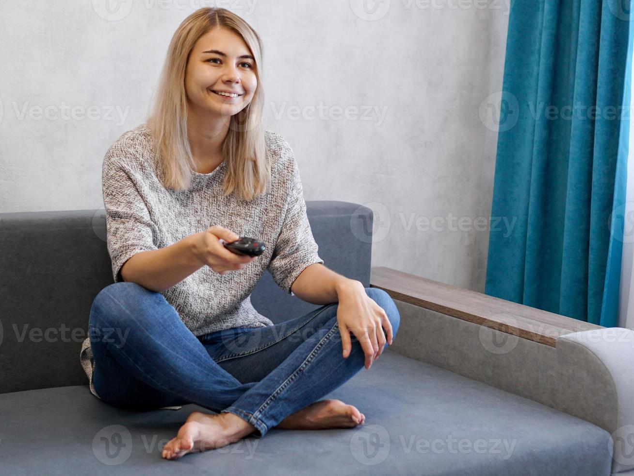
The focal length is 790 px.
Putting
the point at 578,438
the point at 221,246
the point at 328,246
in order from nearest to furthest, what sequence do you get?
the point at 221,246
the point at 578,438
the point at 328,246

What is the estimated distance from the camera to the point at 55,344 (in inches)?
69.7

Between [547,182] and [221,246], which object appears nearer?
[221,246]

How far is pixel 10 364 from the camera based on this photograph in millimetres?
1727

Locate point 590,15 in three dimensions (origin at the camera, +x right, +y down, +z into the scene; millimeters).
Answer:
(821, -666, 2357)

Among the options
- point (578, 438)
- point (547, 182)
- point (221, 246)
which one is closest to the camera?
point (221, 246)

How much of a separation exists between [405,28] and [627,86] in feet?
2.37

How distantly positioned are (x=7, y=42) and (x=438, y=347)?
4.27 feet

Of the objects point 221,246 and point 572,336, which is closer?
point 221,246

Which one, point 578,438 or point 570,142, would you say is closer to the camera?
point 578,438

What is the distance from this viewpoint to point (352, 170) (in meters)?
2.54

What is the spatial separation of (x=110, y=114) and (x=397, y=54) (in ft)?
3.17

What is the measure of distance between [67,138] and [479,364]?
3.90 feet

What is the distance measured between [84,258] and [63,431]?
430 millimetres

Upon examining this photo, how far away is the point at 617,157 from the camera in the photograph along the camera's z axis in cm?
232

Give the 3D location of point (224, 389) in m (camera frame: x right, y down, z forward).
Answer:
(-0.17, 0.28, 1.49)

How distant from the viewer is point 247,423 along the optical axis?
143cm

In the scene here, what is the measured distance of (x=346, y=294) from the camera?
1.53 m

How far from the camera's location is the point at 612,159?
2.36 metres

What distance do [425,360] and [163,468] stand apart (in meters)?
0.91

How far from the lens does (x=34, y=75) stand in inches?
78.6

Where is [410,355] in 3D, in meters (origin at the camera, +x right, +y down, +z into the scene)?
(0.25, 0.31, 2.10)

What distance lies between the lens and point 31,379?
1757 mm
